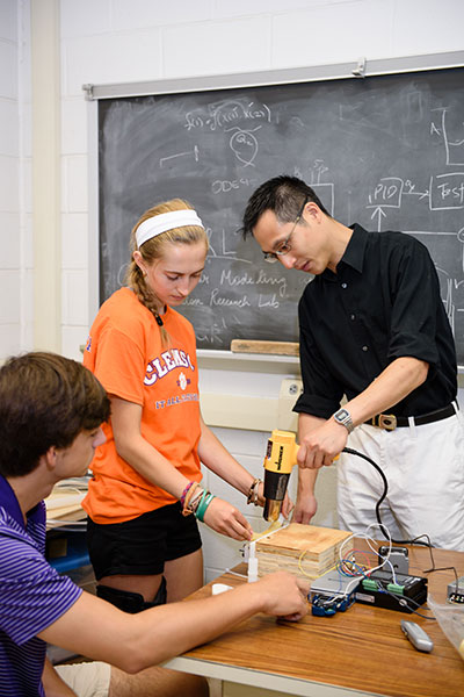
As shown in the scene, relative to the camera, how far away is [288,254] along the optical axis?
2.17 m

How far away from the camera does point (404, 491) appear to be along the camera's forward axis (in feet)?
7.00

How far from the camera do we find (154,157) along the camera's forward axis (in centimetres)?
316

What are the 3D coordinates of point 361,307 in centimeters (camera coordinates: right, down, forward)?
(39, -12, 220)

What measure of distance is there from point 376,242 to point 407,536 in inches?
34.6

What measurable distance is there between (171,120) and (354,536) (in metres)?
1.96

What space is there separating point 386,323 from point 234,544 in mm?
1383

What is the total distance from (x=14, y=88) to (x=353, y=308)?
6.74 ft

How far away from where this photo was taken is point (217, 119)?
9.91ft

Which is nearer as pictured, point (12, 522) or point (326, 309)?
point (12, 522)

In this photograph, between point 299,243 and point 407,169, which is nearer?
point 299,243

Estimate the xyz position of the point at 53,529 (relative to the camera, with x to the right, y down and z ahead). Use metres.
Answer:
(-0.65, 0.66, 2.67)

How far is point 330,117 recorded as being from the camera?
2818 mm

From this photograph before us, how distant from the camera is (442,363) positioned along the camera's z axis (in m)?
2.17

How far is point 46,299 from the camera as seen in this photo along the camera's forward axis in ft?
11.1

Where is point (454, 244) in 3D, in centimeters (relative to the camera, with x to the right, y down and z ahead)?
(81, -38, 268)

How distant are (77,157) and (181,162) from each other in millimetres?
521

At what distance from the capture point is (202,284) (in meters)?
3.11

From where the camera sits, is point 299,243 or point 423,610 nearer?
point 423,610

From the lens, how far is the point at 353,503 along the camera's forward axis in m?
2.22

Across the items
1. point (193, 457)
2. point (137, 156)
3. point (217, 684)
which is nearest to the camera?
point (193, 457)

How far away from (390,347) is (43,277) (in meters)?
1.90

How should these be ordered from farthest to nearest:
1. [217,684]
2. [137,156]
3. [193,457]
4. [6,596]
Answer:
[137,156] > [217,684] > [193,457] > [6,596]
